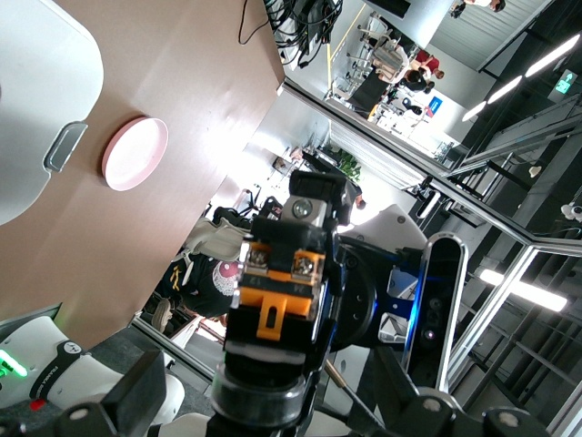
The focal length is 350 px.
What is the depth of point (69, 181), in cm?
68.6
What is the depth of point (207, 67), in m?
0.900
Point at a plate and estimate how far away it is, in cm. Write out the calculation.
Pixel: (134, 152)
Endpoints: (108, 185), (159, 120)
Apparent size = sqrt((159 - 108)**2 + (185 - 120)**2) = 83 px
Physical size ~ 19.0 cm
Depth = focal length * physical size / apparent size = 350 * 19.0 / 83 = 80.1 cm
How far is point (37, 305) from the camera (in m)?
0.834
